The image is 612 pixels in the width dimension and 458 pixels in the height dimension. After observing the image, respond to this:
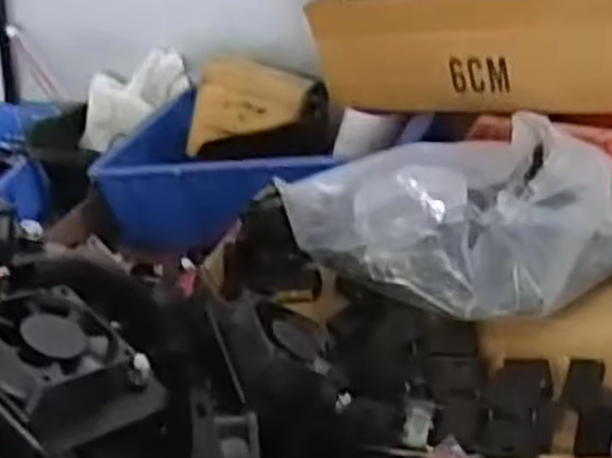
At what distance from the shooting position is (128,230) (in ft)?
2.72

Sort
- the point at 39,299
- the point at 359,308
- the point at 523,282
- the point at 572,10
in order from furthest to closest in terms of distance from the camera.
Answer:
the point at 572,10
the point at 359,308
the point at 523,282
the point at 39,299

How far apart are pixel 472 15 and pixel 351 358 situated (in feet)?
1.02

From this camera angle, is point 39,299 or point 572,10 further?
point 572,10

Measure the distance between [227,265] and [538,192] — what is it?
0.849ft

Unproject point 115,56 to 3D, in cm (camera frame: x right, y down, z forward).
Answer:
(-20.8, -19.3, 106.9)

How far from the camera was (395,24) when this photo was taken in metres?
0.76

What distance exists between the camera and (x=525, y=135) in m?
0.56

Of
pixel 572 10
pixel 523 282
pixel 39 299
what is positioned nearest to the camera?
pixel 39 299

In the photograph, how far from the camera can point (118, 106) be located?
0.96 m

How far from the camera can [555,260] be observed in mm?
532

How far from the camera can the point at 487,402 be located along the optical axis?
538 millimetres

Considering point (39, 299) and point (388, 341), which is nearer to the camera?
point (39, 299)

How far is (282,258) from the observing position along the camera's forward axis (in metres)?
0.68

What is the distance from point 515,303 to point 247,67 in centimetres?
37.2

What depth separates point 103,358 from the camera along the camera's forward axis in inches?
18.22

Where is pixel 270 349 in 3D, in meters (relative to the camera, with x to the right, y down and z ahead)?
(-0.018, 0.066, 0.488)

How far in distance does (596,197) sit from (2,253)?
0.34 m

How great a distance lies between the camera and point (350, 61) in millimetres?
792

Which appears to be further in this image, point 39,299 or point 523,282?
point 523,282

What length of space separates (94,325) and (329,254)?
6.52 inches

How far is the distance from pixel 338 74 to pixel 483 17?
0.485 ft

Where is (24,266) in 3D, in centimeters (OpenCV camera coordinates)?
(-16.1, 2.3, 54.8)
